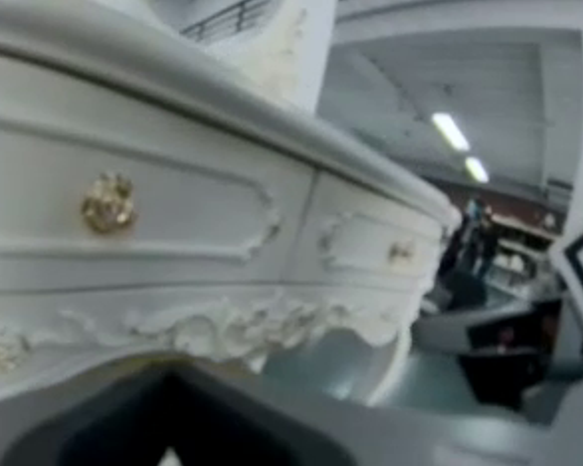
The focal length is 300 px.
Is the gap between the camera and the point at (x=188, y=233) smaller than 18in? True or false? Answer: true
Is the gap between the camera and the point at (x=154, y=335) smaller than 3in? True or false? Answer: false
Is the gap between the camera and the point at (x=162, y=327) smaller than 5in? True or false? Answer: false
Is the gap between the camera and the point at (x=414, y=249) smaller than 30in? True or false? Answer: true
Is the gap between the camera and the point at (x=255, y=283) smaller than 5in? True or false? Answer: false
